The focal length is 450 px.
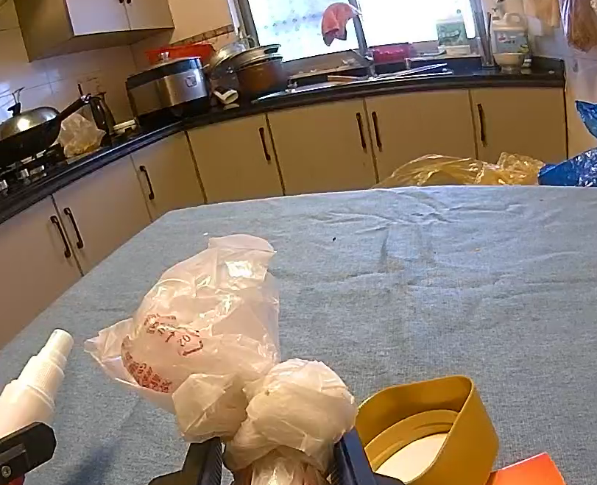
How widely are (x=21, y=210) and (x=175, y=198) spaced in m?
0.710

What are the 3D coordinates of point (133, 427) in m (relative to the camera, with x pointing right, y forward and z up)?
(-0.099, 0.242, -0.109)

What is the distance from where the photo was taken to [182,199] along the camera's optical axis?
172.1 cm

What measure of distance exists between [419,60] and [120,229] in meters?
1.407

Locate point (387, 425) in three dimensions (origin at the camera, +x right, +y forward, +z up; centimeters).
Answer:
(4.2, 19.3, -8.3)

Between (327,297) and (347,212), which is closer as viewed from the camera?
(327,297)

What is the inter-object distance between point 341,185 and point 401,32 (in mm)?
881

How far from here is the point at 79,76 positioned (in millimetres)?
1862

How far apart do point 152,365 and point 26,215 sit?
1.158 meters

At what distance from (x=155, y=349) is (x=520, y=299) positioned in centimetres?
27.7

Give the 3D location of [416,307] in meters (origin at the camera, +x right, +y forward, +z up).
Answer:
(0.084, 0.310, -0.044)

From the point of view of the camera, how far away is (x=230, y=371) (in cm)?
9.4

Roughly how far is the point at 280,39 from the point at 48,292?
1.691m

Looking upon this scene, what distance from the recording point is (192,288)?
106 mm

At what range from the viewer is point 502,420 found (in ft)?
0.654

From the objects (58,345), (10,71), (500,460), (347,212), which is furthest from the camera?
(10,71)

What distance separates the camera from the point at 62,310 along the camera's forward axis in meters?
0.419

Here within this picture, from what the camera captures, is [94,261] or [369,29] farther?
[369,29]

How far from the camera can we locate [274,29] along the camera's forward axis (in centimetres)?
214.0

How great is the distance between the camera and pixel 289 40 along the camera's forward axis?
7.034 feet

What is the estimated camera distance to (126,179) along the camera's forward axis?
1.422 m

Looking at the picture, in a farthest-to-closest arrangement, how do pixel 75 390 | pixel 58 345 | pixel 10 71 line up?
pixel 10 71, pixel 75 390, pixel 58 345

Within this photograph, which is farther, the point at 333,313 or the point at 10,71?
the point at 10,71
